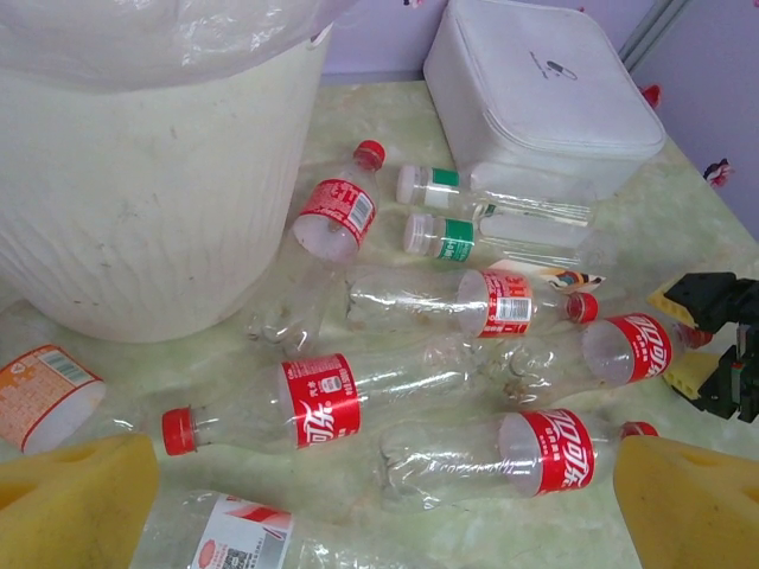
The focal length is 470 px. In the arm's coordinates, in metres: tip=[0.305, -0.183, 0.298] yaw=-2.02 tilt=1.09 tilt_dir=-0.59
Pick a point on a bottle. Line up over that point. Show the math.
Bottle: pixel (534, 453)
Going straight down, the gripper lands at: (290, 523)
Gap right in the image ≈ 0.171 m
Gap up in the image ≈ 0.053 m
Image right, in the arm's axes = (cos(yaw), sin(yaw)) = (cos(-2.02), sin(-2.02)) = (-0.434, -0.901)
Image up, in the arm's axes = (-sin(yaw), cos(yaw)) = (0.901, -0.434)
Move = gap right × image right + gap up × image up = 0.171 × (-0.434, -0.901) + 0.053 × (0.901, -0.434) = (-0.026, -0.177) m
Target = tip + move = (0.305, -0.183) + (-0.026, -0.177) = (0.279, -0.360) m
Distance to move = √((-0.026)² + (-0.177)²) = 0.179 m
Lined up before the move (within 0.02 m)? 0.179 ≥ 0.02, so no
